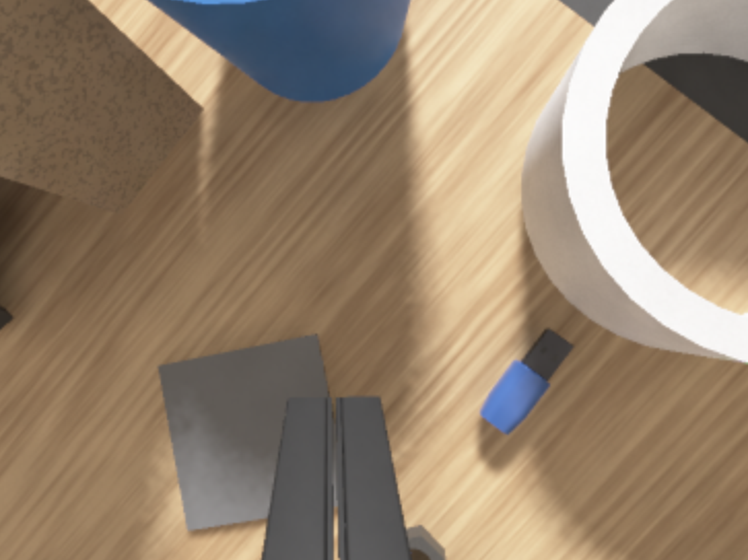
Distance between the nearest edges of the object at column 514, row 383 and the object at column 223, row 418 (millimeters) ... 42 millimeters
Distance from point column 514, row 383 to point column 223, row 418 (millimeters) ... 85 millimeters
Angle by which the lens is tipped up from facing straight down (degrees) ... 5 deg
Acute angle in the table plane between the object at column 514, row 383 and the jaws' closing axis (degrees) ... 53 deg
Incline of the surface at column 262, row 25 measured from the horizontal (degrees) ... 81 deg
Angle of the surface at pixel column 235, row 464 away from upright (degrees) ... 90 deg
